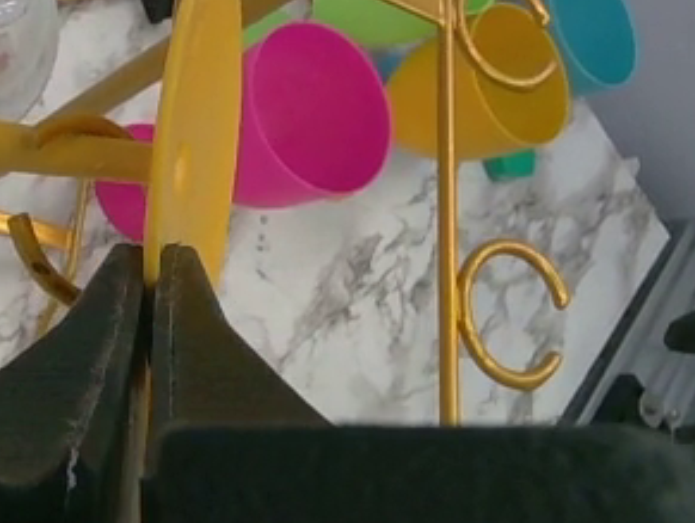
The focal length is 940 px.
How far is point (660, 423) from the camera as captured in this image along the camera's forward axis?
0.824 m

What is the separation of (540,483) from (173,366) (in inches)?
2.52

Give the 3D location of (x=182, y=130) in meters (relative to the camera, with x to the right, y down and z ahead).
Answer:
(-0.027, -0.022, 0.153)

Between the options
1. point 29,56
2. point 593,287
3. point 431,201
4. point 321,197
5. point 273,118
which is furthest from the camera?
point 593,287

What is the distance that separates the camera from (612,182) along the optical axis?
2.863ft

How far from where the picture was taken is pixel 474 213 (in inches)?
29.31

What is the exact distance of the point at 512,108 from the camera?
569 mm

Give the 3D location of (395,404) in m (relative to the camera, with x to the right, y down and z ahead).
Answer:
(0.029, 0.094, 0.657)

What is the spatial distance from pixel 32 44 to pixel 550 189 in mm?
612

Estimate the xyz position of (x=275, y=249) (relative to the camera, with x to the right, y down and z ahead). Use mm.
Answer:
(-47, -8, 612)

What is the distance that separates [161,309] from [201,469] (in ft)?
0.269

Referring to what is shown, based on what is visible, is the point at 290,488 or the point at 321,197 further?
the point at 321,197

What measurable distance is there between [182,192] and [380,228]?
1.714 feet

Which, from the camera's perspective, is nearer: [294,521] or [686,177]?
[294,521]

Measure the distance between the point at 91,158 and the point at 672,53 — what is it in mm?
786

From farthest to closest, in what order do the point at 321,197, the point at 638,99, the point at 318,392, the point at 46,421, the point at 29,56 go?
the point at 638,99 > the point at 318,392 > the point at 321,197 > the point at 29,56 > the point at 46,421

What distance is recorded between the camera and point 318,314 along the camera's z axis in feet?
2.055

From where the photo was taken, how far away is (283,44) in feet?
1.450

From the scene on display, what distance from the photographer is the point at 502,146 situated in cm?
53.4

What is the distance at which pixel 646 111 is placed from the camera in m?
0.906

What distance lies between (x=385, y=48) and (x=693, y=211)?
504 millimetres

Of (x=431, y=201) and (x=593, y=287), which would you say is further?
(x=593, y=287)

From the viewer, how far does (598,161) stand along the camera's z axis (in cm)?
86.6
